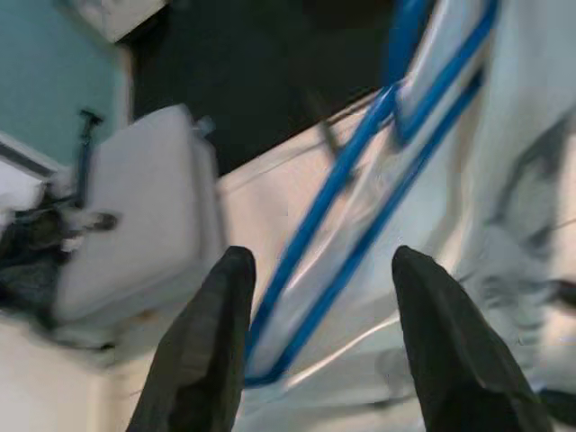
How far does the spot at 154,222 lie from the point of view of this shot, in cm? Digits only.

83.2

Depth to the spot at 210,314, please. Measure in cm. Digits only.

7.1

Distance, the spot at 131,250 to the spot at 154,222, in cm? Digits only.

7.9

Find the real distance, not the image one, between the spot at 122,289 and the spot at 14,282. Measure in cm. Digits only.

25.1

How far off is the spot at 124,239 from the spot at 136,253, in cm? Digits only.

5.8

